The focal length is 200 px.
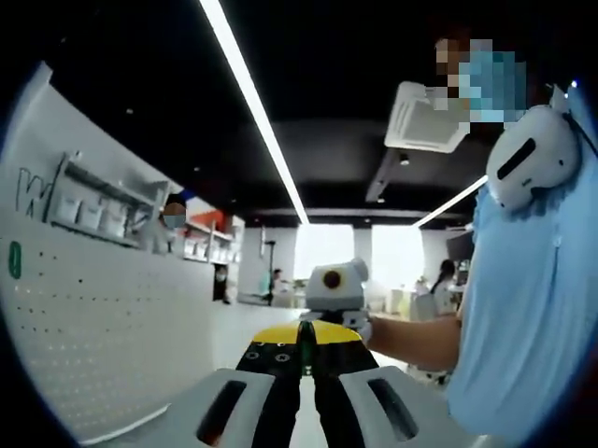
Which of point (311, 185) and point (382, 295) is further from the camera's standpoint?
point (382, 295)

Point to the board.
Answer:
(93,336)

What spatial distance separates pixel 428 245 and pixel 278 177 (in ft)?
14.920

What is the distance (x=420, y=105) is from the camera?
4.314 ft

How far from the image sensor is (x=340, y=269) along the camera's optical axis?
297 millimetres

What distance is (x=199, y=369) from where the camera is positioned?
0.388 m

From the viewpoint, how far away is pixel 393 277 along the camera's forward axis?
15.671ft

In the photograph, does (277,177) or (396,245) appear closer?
(277,177)

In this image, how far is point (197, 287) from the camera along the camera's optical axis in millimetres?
444

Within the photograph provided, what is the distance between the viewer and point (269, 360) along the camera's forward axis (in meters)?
0.067

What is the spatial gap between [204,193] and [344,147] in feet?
9.395

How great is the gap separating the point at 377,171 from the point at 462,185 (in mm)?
2049

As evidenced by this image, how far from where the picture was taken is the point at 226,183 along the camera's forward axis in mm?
3458

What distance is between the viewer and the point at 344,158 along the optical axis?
2.952 m

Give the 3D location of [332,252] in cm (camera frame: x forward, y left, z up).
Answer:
(530.3, -81.6, -65.0)

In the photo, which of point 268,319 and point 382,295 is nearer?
point 268,319

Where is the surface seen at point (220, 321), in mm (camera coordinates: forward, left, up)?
(1122, 530, -610)

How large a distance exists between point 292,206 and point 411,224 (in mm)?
3479
